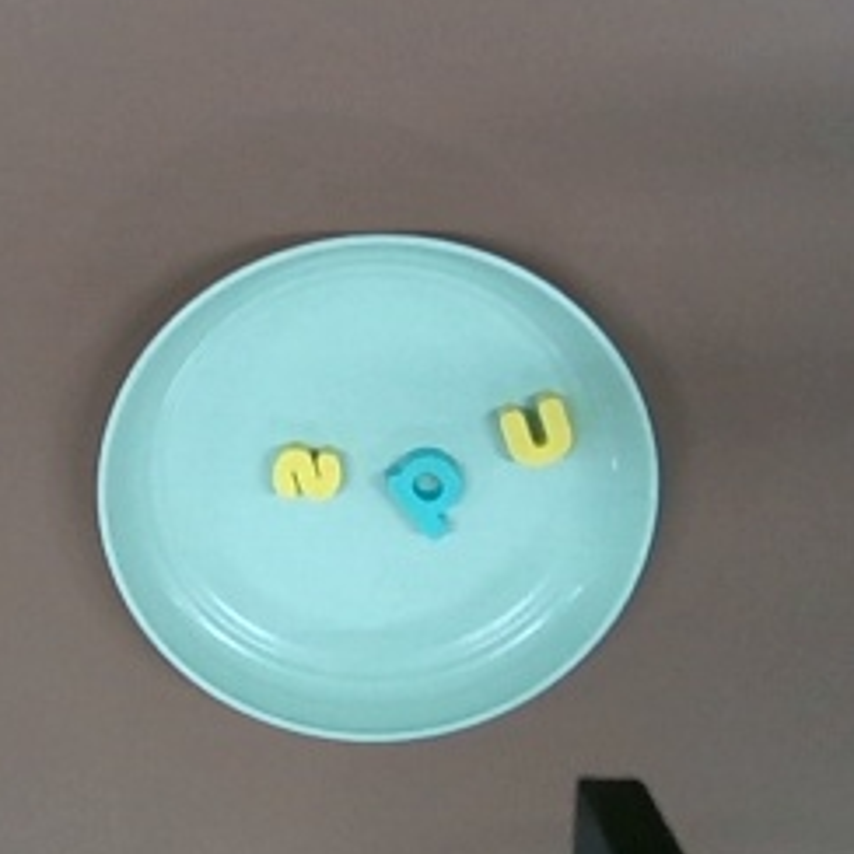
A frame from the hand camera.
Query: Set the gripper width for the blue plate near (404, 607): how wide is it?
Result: about 0.198 m
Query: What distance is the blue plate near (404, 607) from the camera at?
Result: about 0.517 m
